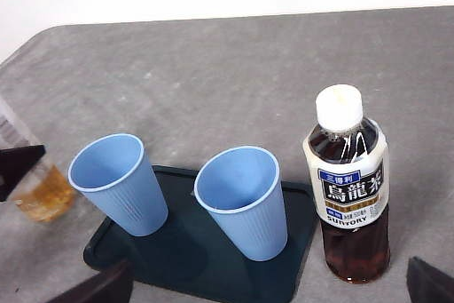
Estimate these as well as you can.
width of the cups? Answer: about 76 mm
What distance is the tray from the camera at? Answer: about 434 mm
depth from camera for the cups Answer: about 406 mm
